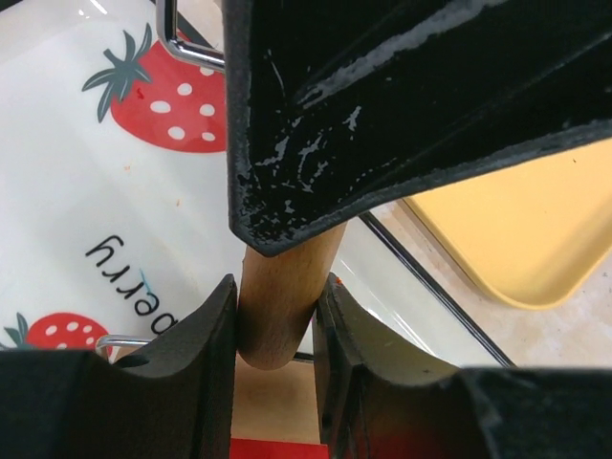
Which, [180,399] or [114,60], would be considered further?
[114,60]

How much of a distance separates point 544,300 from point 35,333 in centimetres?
24.3

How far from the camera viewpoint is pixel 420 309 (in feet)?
0.678

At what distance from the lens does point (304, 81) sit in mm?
60

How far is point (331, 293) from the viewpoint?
12.8 centimetres

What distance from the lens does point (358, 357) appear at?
84 mm

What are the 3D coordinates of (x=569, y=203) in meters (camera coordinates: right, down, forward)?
(0.153, -0.015, 0.247)

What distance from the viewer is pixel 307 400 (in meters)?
0.154

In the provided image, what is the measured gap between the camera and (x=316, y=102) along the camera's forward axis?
62mm

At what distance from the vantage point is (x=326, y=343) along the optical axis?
110mm

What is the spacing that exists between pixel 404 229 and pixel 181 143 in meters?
0.122

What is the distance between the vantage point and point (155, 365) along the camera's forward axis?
0.070m

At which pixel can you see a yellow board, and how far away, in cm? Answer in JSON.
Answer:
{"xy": [558, 220], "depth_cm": 24.2}

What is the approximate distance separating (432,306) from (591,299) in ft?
0.322

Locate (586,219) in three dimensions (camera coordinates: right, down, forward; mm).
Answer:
(162, -6, 247)

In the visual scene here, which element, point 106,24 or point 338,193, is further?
point 106,24

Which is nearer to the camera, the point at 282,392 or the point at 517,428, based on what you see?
the point at 517,428

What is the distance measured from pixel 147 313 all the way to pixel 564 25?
0.566ft
